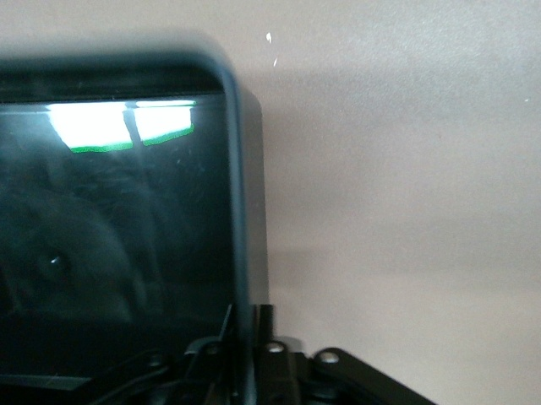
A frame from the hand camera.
Tell me the distance from the viewpoint to the surface at (81, 274). Tell me briefly.
About 22.6cm.
the depth at the surface at (62, 99)? Tell me briefly.
About 19.7cm.
How much distance separates the camera from the surface at (96, 283)? Tell me briefly.
That's 22.7cm.
